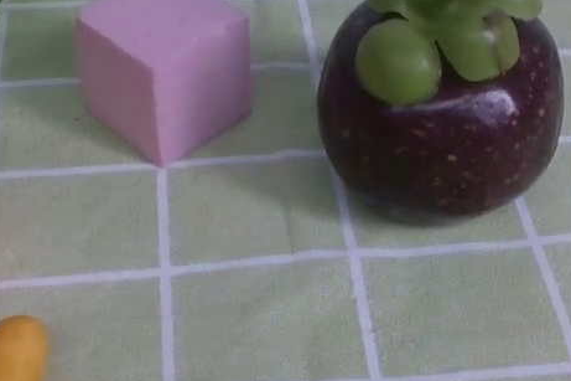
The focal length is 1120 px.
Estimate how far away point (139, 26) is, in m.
0.297
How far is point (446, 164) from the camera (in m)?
0.268
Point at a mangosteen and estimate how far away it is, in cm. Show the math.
Pixel: (441, 88)
Edge pixels: (318, 96), (563, 84)
Size in the image = √((563 − 318)² + (96 − 84)²) = 245 px
Actual size ≈ 6.1 cm
Depth = focal length × actual size / size in the image = 1120 × 6.1 / 245 = 27.9 cm
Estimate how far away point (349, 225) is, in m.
0.294
